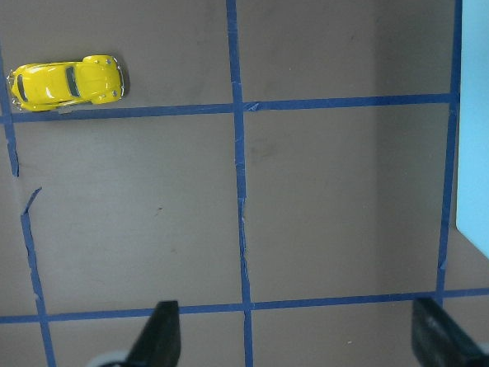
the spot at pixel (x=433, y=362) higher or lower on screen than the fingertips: lower
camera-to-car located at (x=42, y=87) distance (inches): 15
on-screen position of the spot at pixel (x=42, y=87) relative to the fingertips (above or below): above
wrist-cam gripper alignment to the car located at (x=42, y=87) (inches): 9 to the left; 4 up
